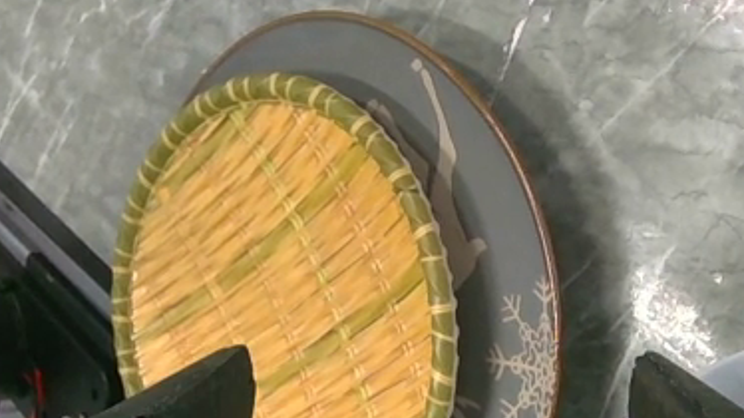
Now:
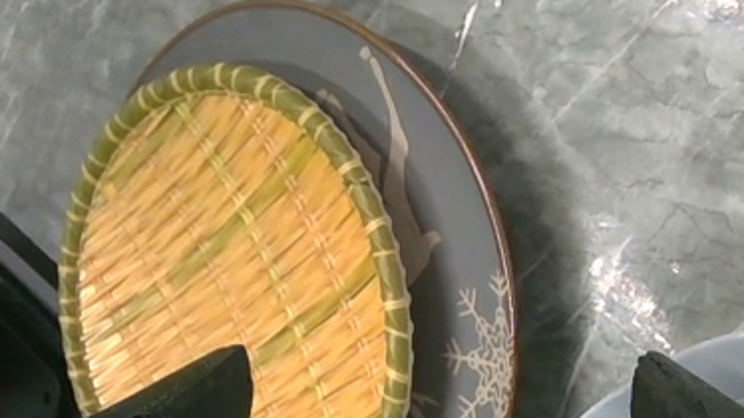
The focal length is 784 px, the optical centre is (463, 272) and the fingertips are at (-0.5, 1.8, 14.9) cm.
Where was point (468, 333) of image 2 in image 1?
[511, 338]
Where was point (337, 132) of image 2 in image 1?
[388, 140]
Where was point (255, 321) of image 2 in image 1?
[302, 323]
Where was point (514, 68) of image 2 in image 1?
[561, 81]
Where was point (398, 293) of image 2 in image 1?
[445, 298]
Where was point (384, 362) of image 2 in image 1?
[429, 365]
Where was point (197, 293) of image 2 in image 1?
[246, 295]
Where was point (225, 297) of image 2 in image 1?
[273, 299]
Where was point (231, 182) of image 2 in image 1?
[282, 188]
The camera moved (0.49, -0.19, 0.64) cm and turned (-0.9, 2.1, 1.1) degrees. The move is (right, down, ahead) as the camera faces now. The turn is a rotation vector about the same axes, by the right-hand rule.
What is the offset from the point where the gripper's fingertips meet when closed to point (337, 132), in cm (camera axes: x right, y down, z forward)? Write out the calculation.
Same point in image 1: (388, 140)
Lens distortion: small
Corrected for the turn = (388, 140) rotated by (0.9, -2.1, -1.1) degrees = (356, 128)
Shift in x = 356 - 337 = 19 px
Pixels from centre = 356 - 463 = -107 px
Depth = (focal length · move right - pixels from centre · move ahead) / shift = (784 · 0.49 - (-107) · 0.64) / 19 = (384.16 - (-68.48)) / 19 = 452.64 / 19 = 23.8 cm
Right of the camera = (x - centre x) · depth / focal length = (337 - 463) · 23.8 / 784 = -3.8 cm
Down from the camera = (y - centre y) · depth / focal length = (132 - 272) · 23.8 / 784 = -4.2 cm
Offset = (right, down, depth) - fingertips = (-3.8, -4.2, 23.8) - (-0.5, 1.8, 14.9) = (-3.3, -6.0, 8.9) cm
Is that point where the fingertips would close? no
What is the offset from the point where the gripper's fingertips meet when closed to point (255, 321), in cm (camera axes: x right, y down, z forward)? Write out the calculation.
Same point in image 1: (302, 323)
Lens distortion: small
Corrected for the turn = (302, 323) rotated by (0.9, -2.1, -1.1) degrees = (273, 314)
Shift in x = 273 - 255 = 18 px
Pixels from centre = 273 - 463 = -190 px
Depth = (focal length · move right - pixels from centre · move ahead) / shift = (784 · 0.49 - (-190) · 0.64) / 18 = (384.16 - (-121.6)) / 18 = 505.76 / 18 = 28.1 cm
Right of the camera = (x - centre x) · depth / focal length = (255 - 463) · 28.1 / 784 = -7.5 cm
Down from the camera = (y - centre y) · depth / focal length = (321 - 272) · 28.1 / 784 = 1.8 cm
Offset = (right, down, depth) - fingertips = (-7.5, 1.8, 28.1) - (-0.5, 1.8, 14.9) = (-7.0, 0.0, 13.2) cm
Is that point where the fingertips would close? no
